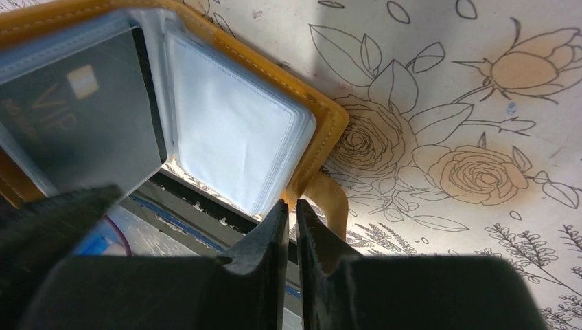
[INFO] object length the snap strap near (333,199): 25mm
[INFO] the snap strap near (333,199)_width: 13mm
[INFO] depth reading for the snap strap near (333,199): 132mm
